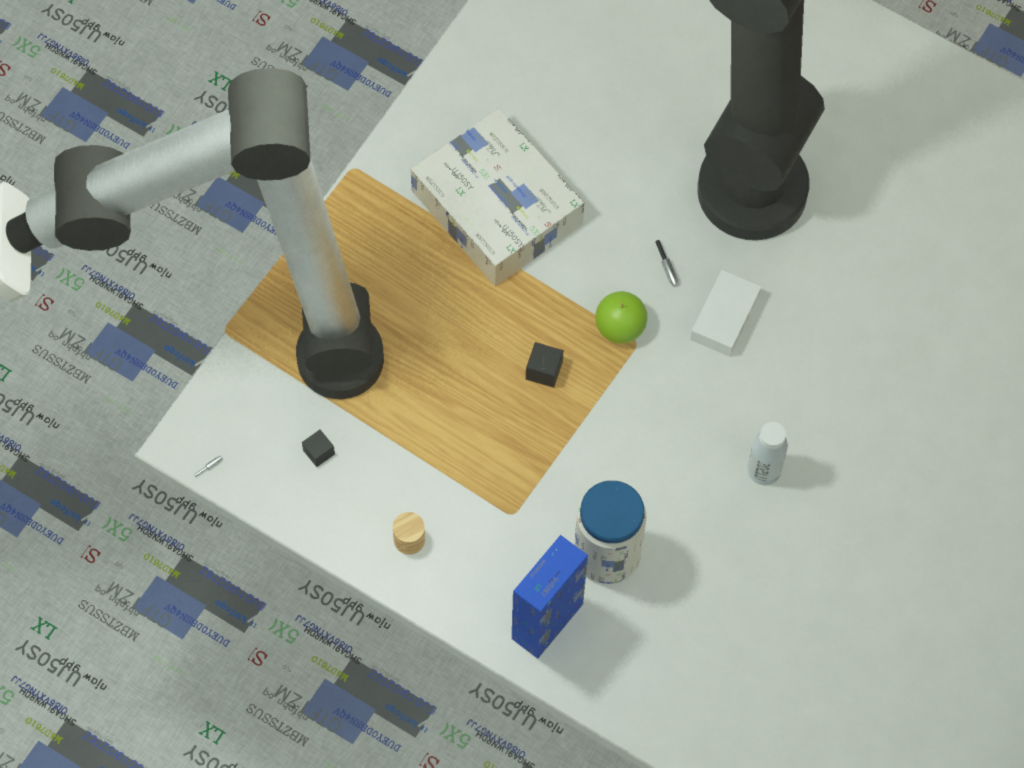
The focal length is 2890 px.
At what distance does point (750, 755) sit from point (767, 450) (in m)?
0.36

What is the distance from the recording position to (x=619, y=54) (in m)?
3.77

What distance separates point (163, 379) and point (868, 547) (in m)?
1.47

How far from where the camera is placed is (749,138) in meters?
3.47

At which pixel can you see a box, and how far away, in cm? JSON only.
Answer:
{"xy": [497, 196], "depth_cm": 362.1}

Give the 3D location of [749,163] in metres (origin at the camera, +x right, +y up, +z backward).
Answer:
(0.288, 0.268, -3.507)

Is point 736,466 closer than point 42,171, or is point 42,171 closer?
point 736,466

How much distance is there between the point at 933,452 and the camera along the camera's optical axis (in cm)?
355.8

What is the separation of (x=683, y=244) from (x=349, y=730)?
3.545 ft

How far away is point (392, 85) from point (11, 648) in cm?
112.9

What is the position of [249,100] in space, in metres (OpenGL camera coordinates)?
(-0.272, 0.294, -2.995)

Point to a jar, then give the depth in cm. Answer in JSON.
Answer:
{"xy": [611, 530], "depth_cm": 335.3}

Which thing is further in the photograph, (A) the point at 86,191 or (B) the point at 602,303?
(B) the point at 602,303

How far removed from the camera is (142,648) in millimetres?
4398

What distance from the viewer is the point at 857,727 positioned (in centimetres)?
341.8

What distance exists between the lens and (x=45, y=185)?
4.71m

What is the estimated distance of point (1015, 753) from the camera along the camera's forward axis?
3.41m

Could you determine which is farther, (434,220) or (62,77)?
(62,77)

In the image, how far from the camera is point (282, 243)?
3240 millimetres
